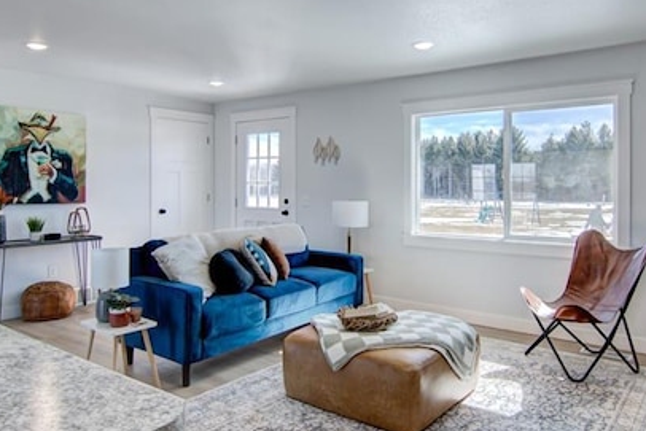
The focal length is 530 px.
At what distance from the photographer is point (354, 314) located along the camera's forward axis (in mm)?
3167

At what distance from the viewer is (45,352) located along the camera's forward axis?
1.10 metres

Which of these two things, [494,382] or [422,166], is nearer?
[494,382]

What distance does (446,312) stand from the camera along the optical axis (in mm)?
4974

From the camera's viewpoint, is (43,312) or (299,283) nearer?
(299,283)

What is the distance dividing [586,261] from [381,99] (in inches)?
98.9

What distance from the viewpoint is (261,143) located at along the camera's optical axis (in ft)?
21.3

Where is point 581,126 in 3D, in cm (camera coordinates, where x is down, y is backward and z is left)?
(-74, -427, -213)

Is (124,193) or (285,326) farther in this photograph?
(124,193)

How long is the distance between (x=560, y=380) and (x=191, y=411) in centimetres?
231

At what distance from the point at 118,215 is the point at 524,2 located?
4.69 m

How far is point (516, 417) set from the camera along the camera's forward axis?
114 inches

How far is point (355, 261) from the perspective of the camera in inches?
193

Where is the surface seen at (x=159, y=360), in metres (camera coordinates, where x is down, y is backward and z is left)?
(1.06, -3.97, 1.20)

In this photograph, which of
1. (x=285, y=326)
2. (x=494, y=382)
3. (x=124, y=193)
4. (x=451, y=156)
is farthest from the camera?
(x=124, y=193)

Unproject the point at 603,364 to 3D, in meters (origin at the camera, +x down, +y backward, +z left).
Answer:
(1.05, -3.73, -1.99)

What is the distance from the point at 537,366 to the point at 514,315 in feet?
3.14

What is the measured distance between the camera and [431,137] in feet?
16.8

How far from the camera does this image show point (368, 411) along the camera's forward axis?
281 centimetres

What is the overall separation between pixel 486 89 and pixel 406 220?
145 cm

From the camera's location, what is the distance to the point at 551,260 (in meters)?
4.39

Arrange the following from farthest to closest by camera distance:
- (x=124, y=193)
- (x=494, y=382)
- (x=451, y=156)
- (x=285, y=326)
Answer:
(x=124, y=193) > (x=451, y=156) > (x=285, y=326) > (x=494, y=382)

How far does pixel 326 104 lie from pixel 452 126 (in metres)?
1.50
